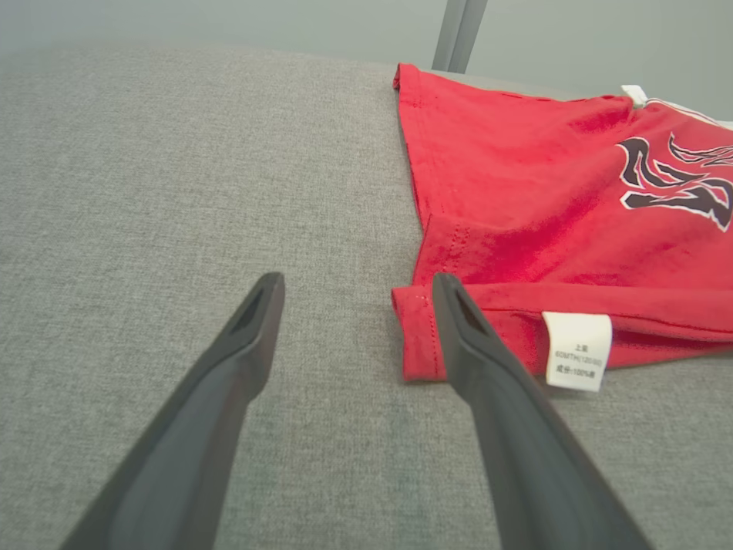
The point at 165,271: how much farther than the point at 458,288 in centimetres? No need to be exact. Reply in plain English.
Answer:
7cm, approximately.
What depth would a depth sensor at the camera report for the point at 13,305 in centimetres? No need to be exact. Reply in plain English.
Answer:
Looks like 14cm.
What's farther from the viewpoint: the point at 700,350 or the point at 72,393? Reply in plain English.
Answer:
Probably the point at 700,350.
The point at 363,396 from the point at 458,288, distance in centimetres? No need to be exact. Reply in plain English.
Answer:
7cm or so.
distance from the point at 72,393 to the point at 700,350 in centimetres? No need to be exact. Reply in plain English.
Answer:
The distance is about 26cm.
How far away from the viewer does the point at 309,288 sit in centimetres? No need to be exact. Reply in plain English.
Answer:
17cm from the camera.
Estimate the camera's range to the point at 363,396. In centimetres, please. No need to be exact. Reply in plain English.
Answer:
Its depth is about 14cm.
